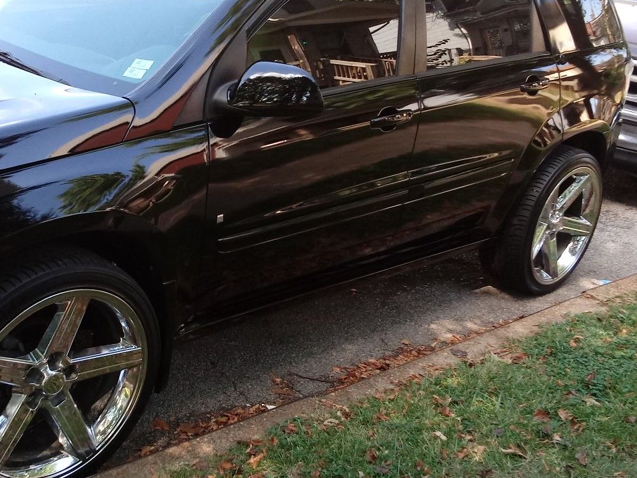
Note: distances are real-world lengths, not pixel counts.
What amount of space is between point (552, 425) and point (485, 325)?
3.75ft

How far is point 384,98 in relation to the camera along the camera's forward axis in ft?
13.8

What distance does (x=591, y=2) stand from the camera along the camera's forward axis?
562 centimetres

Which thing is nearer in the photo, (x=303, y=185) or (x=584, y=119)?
(x=303, y=185)

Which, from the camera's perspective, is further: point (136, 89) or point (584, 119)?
point (584, 119)

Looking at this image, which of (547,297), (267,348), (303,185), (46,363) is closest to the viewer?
(46,363)

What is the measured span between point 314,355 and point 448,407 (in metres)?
0.76

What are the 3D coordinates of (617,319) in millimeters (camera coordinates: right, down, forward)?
(1559, 421, 5362)

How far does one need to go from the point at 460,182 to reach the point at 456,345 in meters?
0.78

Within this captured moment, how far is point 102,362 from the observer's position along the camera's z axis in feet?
11.1

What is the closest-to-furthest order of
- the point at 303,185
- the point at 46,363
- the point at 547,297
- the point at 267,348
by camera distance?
the point at 46,363 < the point at 303,185 < the point at 267,348 < the point at 547,297

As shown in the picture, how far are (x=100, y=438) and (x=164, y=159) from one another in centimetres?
101

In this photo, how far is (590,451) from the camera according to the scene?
13.3ft

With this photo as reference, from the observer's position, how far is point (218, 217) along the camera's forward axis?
3662 millimetres

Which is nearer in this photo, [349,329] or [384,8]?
[384,8]

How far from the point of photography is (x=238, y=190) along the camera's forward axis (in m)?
3.69

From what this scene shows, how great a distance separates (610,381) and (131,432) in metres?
2.22

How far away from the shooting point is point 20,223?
9.85 ft

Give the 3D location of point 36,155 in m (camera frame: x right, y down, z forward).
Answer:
(-0.88, -0.26, 3.07)

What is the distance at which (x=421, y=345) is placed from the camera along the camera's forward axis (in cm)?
499

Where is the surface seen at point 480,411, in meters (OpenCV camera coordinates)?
(0.67, 0.72, 4.24)

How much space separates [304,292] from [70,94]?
4.63 feet

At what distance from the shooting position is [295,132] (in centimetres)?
384
